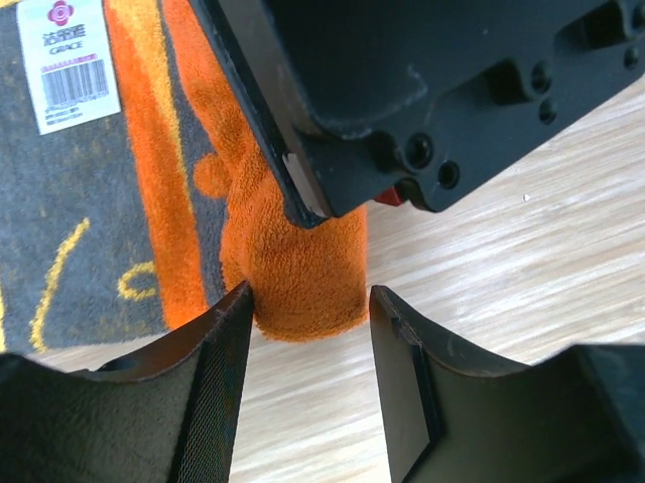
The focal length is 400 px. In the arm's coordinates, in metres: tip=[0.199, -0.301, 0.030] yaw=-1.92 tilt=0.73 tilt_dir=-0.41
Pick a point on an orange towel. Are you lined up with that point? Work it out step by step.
Orange towel: at (305, 274)
Spot straight below the gripper: (314, 292)
Offset right in the picture ≈ -0.004 m
Offset up in the picture ≈ 0.009 m
Picture right, in the arm's axes = (cos(yaw), sin(yaw)) = (cos(-1.92), sin(-1.92)) = (-0.342, -0.940)
Picture up, in the arm's axes = (-sin(yaw), cos(yaw)) = (0.940, -0.342)
Move = offset right * picture right + offset up * picture up = -0.004 * (-0.342, -0.940) + 0.009 * (0.940, -0.342) = (0.010, 0.001) m
New position = tip + move = (0.199, -0.301) + (0.010, 0.001) = (0.209, -0.300) m
Distance to move = sqrt(0.010^2 + 0.001^2) = 0.010 m
Lined up (within 0.02 m)? 0.010 < 0.02, so yes
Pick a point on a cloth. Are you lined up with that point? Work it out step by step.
Cloth: at (122, 242)
Spot straight below the gripper: (314, 292)
Offset right in the picture ≈ -0.080 m
Offset up in the picture ≈ 0.017 m
Picture right, in the arm's axes = (cos(yaw), sin(yaw)) = (cos(-1.92), sin(-1.92)) = (-0.342, -0.940)
Picture up, in the arm's axes = (-sin(yaw), cos(yaw)) = (0.940, -0.342)
Move = offset right * picture right + offset up * picture up = -0.080 * (-0.342, -0.940) + 0.017 * (0.940, -0.342) = (0.043, 0.069) m
New position = tip + move = (0.199, -0.301) + (0.043, 0.069) = (0.242, -0.232) m
Distance to move = sqrt(0.043^2 + 0.069^2) = 0.081 m
Lined up (within 0.02 m)? 0.081 >= 0.02, so no
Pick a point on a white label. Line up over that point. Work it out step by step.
White label: at (63, 34)
Spot straight below the gripper: (314, 292)
Offset right in the picture ≈ -0.093 m
Offset up in the picture ≈ 0.096 m
Picture right, in the arm's axes = (cos(yaw), sin(yaw)) = (cos(-1.92), sin(-1.92)) = (-0.342, -0.940)
Picture up, in the arm's axes = (-sin(yaw), cos(yaw)) = (0.940, -0.342)
Move = offset right * picture right + offset up * picture up = -0.093 * (-0.342, -0.940) + 0.096 * (0.940, -0.342) = (0.122, 0.055) m
New position = tip + move = (0.199, -0.301) + (0.122, 0.055) = (0.321, -0.246) m
Distance to move = sqrt(0.122^2 + 0.055^2) = 0.134 m
Lined up before moving (within 0.02 m)? 0.134 >= 0.02, so no
